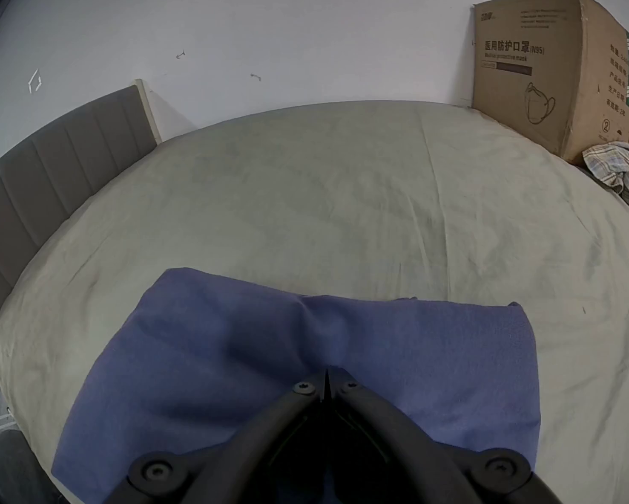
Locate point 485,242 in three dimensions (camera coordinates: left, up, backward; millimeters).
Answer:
(-154, 10, -183)

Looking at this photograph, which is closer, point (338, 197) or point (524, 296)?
point (524, 296)

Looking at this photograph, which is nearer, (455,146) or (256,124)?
(455,146)

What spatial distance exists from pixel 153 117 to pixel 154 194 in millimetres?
968

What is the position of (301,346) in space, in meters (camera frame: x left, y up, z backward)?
(0.007, -0.047, -0.116)

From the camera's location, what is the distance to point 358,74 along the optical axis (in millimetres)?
811

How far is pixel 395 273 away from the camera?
174 millimetres

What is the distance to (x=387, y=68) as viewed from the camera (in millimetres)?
775

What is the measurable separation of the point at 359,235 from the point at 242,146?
0.428 metres

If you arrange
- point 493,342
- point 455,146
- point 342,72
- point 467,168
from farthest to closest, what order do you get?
point 342,72 → point 455,146 → point 467,168 → point 493,342

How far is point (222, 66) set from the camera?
2.663 ft

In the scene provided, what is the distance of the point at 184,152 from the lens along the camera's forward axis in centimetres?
62.7

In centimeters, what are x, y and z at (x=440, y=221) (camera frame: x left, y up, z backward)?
(-12.2, 3.1, -21.2)

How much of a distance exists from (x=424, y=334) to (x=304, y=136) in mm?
478

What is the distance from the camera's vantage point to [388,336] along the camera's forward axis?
11.3 centimetres

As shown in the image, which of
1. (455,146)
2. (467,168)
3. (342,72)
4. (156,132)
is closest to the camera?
(467,168)

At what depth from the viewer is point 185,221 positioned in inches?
11.19

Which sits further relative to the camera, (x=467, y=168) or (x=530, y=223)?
(x=467, y=168)

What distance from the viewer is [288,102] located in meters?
0.918

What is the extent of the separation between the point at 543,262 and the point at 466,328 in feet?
0.450

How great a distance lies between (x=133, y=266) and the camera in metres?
0.234

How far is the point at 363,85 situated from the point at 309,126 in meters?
0.516

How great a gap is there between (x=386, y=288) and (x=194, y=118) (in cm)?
123.0
